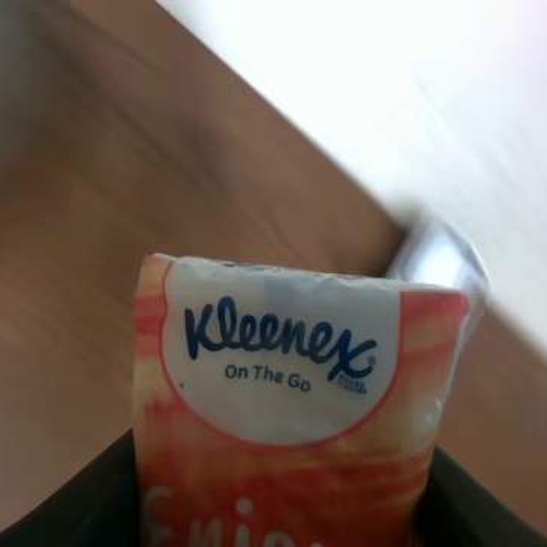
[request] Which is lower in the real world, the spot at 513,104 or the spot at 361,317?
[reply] The spot at 513,104 is lower.
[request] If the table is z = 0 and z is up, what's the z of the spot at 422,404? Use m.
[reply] It's 0.357 m up.
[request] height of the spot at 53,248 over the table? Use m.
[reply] Its height is 0.000 m.
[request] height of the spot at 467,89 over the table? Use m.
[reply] It's 0.174 m up.
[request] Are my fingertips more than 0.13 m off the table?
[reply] Yes
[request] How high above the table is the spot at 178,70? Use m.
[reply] Its height is 0.000 m.
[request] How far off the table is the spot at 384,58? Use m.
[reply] Its height is 0.136 m.
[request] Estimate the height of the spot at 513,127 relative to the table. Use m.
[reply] It's 0.182 m up.
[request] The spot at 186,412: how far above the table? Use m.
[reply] Its height is 0.338 m.
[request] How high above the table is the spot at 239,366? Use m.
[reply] Its height is 0.345 m.
